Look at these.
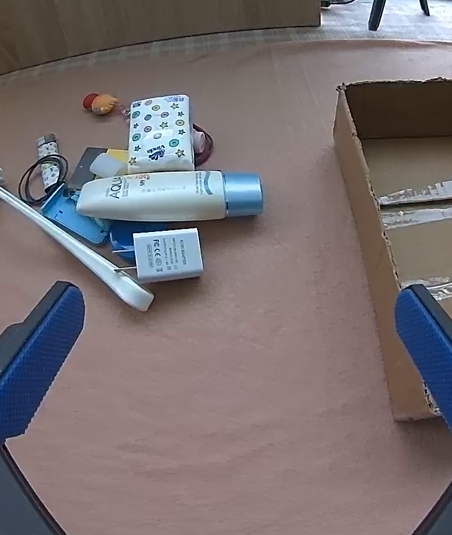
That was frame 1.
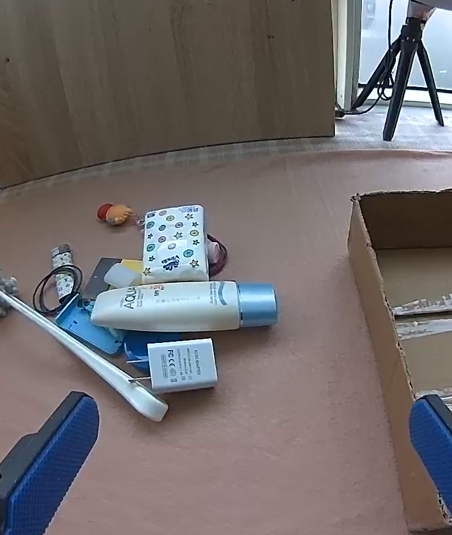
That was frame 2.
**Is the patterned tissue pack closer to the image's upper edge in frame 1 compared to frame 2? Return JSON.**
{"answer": "yes"}

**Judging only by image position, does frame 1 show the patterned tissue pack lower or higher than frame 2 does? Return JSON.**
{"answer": "higher"}

